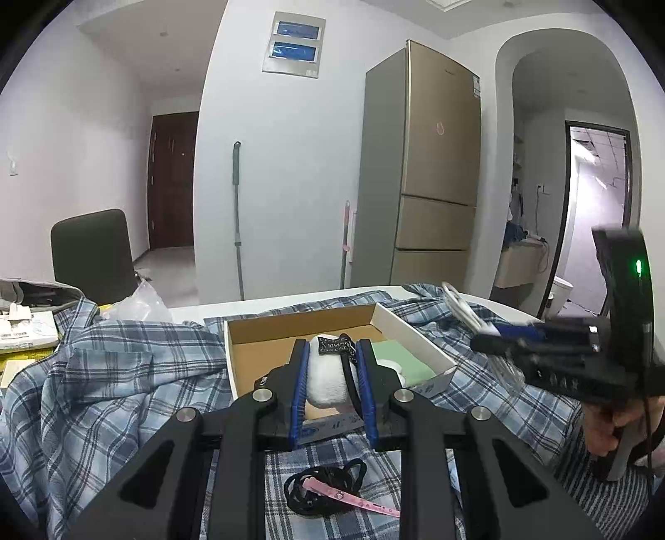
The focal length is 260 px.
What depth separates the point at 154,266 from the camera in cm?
270.1

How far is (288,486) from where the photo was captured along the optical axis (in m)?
0.145

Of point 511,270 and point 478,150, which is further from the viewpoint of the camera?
point 511,270

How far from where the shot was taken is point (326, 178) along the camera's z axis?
138.2 cm

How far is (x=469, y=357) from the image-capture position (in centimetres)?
34.1

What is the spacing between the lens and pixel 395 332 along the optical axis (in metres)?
0.367

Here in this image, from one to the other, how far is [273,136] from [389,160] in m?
0.627

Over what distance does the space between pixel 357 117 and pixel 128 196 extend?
2.907 m

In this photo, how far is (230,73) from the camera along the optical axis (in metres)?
0.962

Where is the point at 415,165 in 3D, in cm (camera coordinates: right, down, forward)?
(37.0, -51.2, 100.8)

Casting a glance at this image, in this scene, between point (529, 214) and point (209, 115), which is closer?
point (209, 115)

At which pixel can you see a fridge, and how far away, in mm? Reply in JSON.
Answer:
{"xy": [437, 175], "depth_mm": 1057}

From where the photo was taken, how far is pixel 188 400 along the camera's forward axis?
22.4 cm

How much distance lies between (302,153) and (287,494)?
4.720ft

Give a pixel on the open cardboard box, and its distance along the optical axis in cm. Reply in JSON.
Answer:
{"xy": [410, 328], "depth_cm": 34.1}

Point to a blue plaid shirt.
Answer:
(104,386)

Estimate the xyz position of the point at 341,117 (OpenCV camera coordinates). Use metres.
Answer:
(0.054, -0.953, 1.272)

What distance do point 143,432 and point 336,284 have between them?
4.907ft

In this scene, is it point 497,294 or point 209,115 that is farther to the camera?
point 497,294

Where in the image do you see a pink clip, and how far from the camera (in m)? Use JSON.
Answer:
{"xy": [333, 492], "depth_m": 0.136}

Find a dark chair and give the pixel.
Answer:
[92,254]

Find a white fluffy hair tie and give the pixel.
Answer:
(328, 380)

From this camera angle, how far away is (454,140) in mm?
1017
